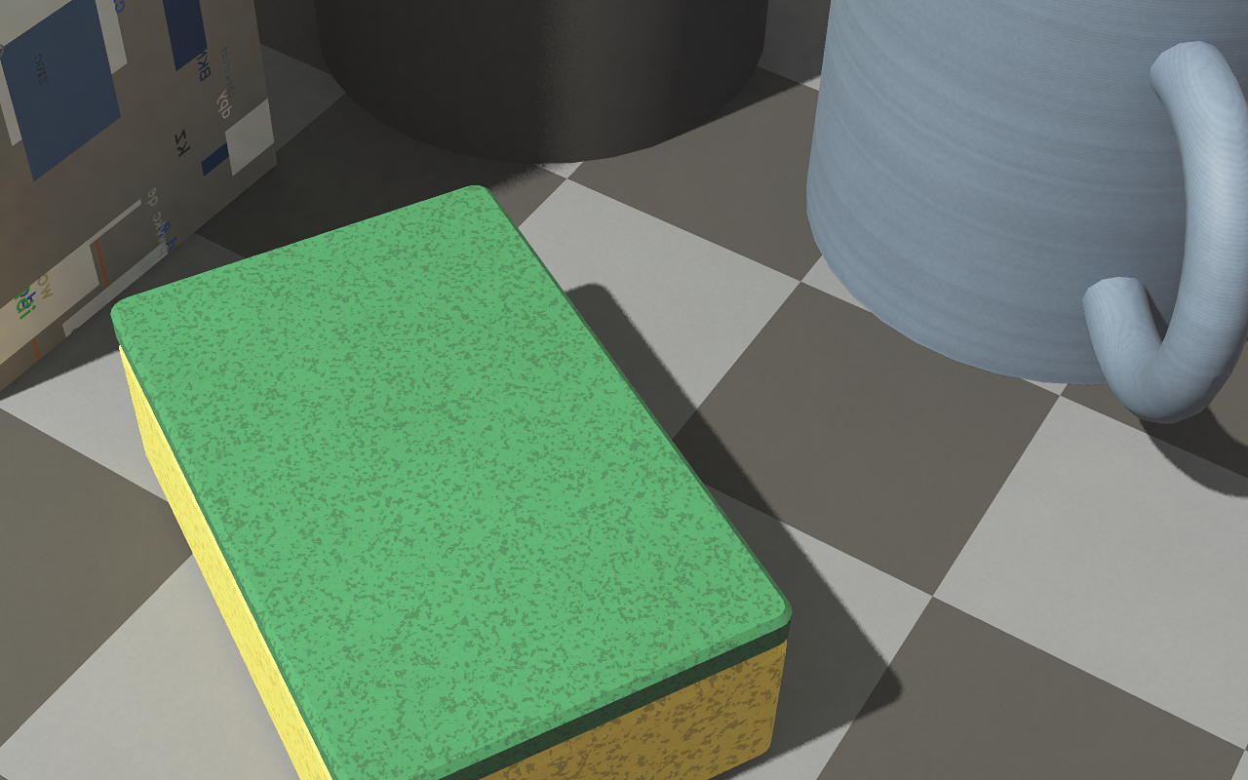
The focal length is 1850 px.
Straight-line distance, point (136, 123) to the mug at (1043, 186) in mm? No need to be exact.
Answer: 141 mm
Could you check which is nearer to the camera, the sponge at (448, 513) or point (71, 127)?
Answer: The sponge at (448, 513)
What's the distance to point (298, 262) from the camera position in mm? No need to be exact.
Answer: 268 mm
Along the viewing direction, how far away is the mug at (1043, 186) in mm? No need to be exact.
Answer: 273 mm
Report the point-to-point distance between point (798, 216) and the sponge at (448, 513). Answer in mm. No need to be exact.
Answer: 114 mm
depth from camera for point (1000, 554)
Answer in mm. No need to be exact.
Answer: 277 mm
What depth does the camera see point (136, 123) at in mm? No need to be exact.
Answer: 293 mm
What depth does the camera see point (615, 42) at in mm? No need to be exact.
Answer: 317 mm
